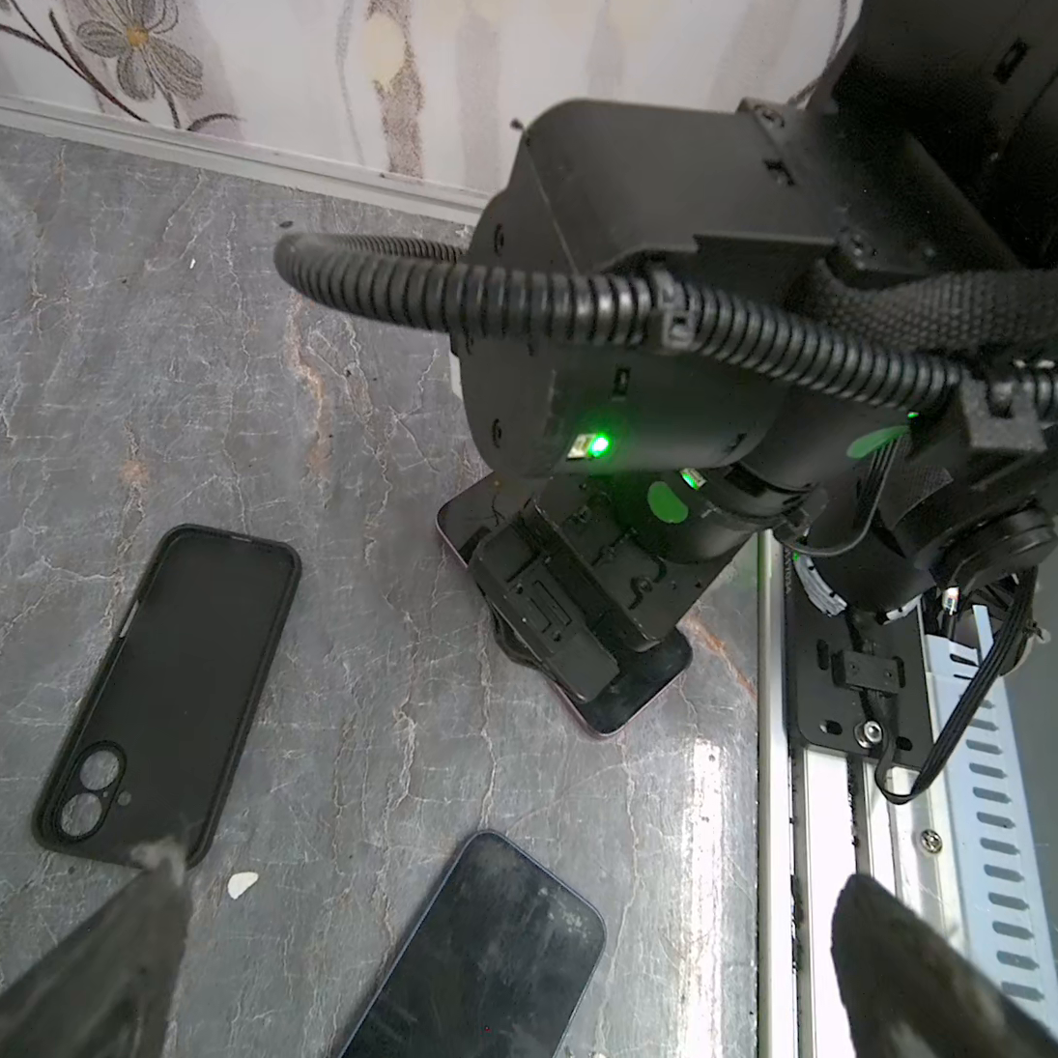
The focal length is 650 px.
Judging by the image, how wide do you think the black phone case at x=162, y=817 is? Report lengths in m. 0.081 m
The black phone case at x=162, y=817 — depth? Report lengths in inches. 11.3 in
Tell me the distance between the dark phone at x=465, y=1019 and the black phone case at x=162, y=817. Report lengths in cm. 15.3 cm
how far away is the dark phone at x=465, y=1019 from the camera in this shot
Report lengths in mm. 259 mm
